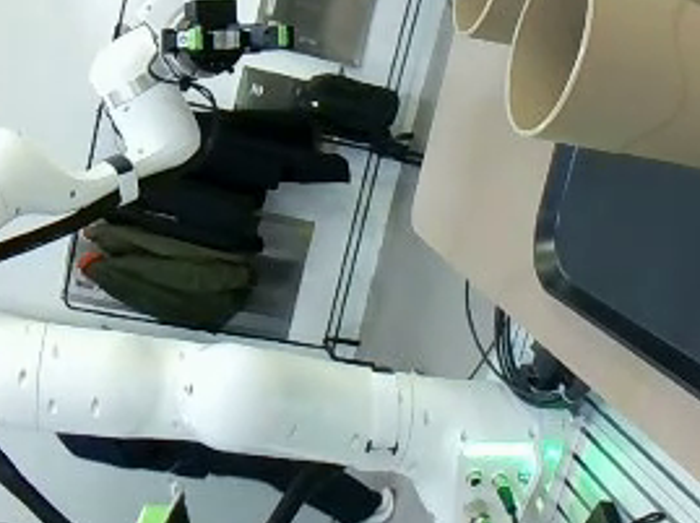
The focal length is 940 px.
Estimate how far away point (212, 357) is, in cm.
89.3
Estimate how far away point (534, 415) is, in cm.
98.3
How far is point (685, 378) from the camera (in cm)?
52.0
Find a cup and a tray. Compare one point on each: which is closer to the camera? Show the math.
Cup: pixel (623, 68), depth ≈ 38.3 cm
Tray: pixel (698, 266), depth ≈ 54.9 cm
Depths: 38.3 < 54.9
Closer: cup
